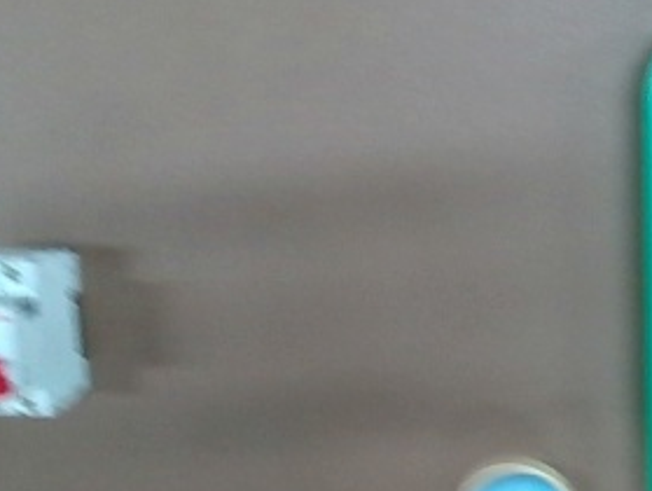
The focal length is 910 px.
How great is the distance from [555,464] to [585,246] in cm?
11.9

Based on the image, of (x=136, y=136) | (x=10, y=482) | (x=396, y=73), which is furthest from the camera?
(x=10, y=482)

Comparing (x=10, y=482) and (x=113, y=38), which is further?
(x=10, y=482)

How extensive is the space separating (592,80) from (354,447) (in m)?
0.23

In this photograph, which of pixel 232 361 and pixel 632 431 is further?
pixel 232 361

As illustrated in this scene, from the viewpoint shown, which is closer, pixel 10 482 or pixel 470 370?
pixel 470 370

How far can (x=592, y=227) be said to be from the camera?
1.447ft

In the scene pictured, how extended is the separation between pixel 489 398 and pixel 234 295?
0.469 feet

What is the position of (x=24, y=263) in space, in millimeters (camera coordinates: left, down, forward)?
(140, 10, 464)

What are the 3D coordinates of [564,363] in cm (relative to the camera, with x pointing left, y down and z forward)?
(-12.3, 6.1, 45.5)

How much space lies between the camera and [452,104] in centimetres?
44.7

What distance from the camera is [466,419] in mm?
471

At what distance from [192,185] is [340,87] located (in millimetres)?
90

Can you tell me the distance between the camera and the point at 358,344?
477mm

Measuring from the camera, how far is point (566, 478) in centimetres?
46.5

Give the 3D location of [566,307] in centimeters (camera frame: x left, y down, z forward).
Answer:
(-12.2, 3.1, 45.0)

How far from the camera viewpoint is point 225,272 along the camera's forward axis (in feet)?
1.59

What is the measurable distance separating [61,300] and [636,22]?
1.030 feet

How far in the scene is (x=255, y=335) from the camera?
1.601 feet

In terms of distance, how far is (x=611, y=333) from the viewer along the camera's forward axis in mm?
447

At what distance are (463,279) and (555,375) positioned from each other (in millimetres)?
69

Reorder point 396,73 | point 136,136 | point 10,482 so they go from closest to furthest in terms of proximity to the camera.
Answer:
point 396,73
point 136,136
point 10,482

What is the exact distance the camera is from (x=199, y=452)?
50.7 cm
